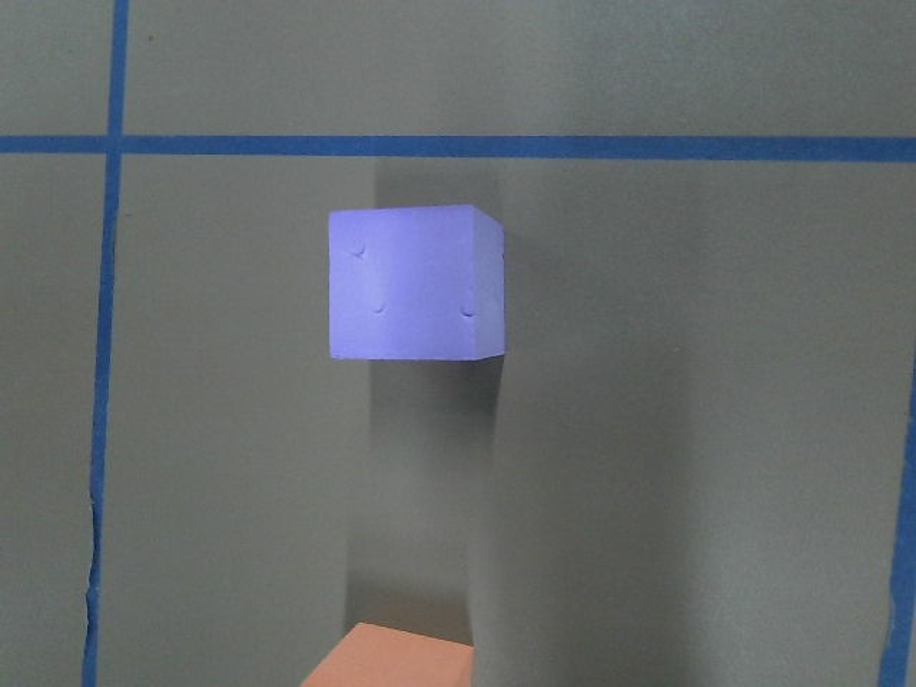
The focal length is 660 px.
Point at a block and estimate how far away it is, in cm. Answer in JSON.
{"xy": [415, 271], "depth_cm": 26.2}
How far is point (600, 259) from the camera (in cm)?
30.2
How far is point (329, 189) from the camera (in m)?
0.335
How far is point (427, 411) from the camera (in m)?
0.326
